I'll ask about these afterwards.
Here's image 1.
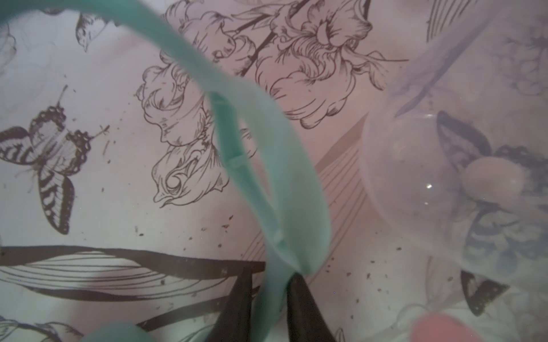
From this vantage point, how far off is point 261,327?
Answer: about 97 mm
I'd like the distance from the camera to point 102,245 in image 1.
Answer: about 115 mm
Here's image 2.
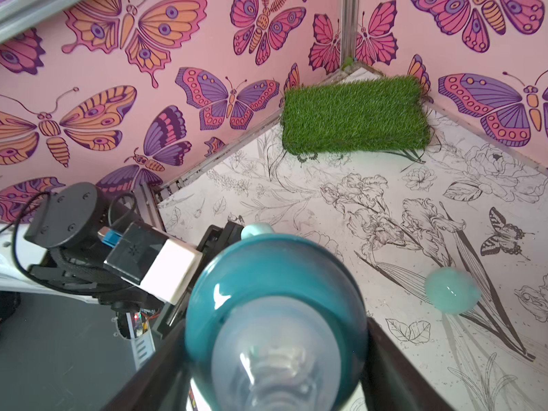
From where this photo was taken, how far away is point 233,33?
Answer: about 533 mm
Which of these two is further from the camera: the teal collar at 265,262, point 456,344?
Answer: point 456,344
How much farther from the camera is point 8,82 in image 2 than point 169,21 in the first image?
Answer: 264 mm
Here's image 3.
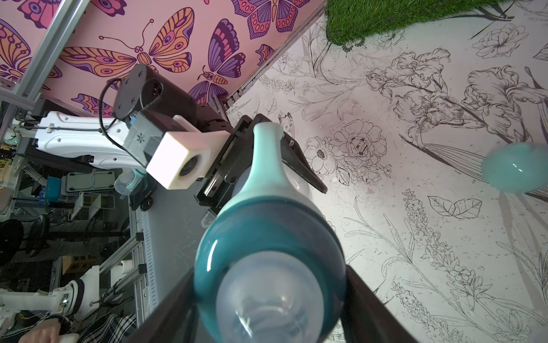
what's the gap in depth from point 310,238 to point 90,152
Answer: about 249 mm
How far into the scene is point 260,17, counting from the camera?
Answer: about 575 mm
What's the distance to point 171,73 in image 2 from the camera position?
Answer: about 521 mm
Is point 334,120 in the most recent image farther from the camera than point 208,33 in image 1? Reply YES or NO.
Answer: YES
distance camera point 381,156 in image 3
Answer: about 391 mm
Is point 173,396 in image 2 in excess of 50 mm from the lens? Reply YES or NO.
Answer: YES
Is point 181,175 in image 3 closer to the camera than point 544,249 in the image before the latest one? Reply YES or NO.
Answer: YES
